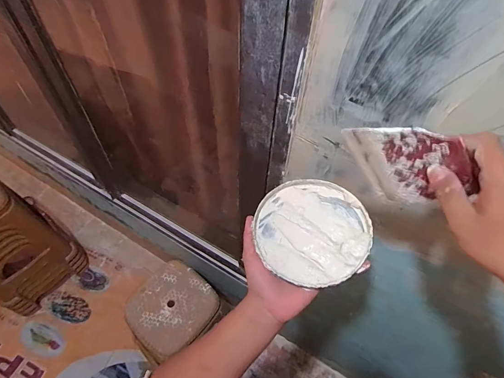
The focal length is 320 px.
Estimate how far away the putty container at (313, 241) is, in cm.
42.1
